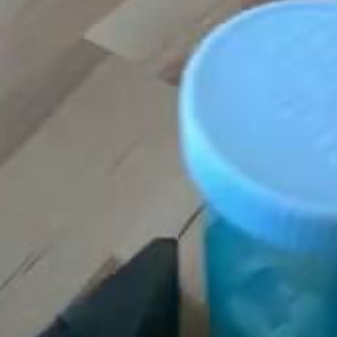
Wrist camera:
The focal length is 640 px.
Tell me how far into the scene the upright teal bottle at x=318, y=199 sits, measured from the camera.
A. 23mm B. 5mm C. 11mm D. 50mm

D

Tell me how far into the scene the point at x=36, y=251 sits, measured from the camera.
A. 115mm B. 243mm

A

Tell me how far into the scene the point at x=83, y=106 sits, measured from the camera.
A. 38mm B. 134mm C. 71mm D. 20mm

B

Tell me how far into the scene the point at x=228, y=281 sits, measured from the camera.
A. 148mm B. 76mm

B

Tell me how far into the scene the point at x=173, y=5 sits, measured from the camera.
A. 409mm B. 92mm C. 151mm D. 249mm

C

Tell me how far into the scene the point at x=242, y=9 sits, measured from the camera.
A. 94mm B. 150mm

B

